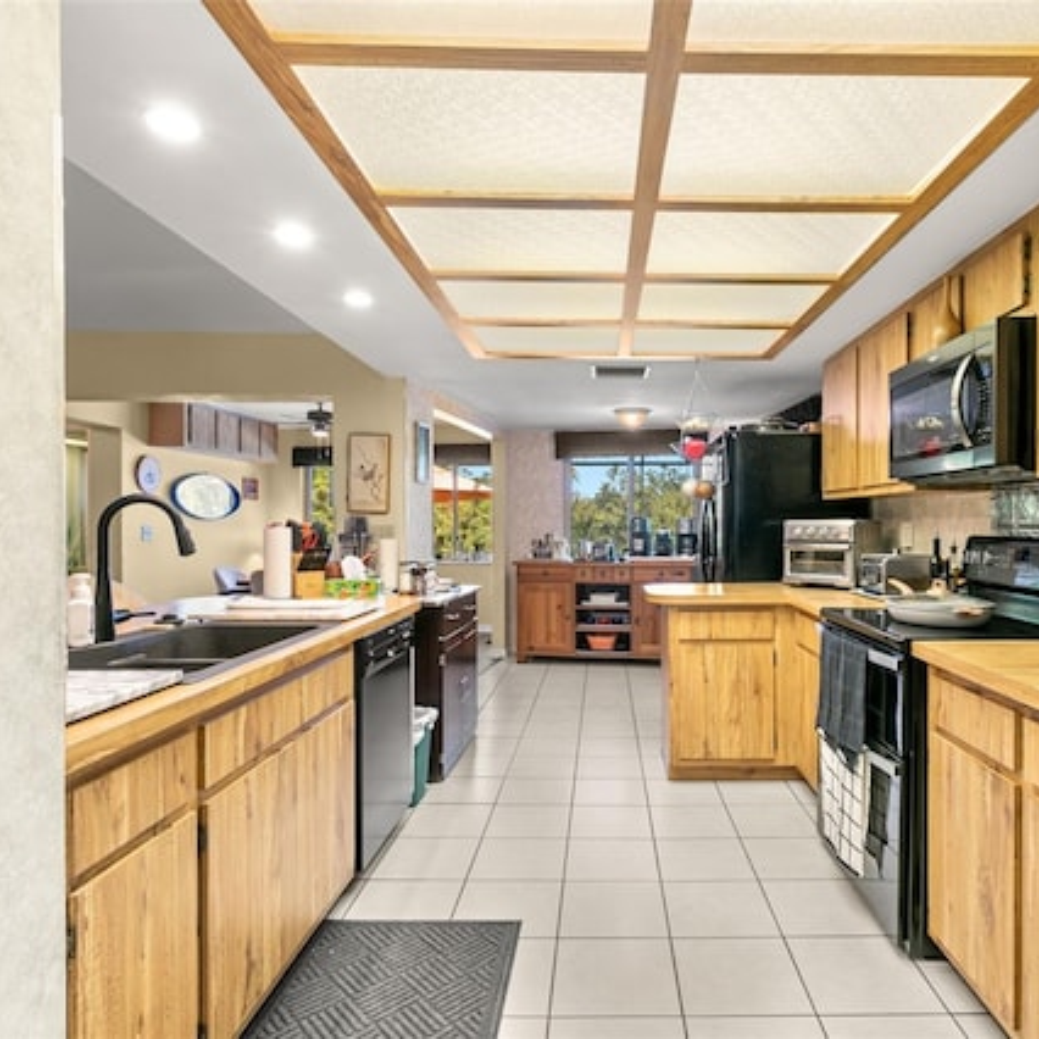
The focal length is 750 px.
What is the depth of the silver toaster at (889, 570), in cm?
344.1
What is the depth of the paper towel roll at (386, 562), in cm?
387.5
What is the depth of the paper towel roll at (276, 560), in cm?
301.4
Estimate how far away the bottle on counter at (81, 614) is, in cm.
183.5
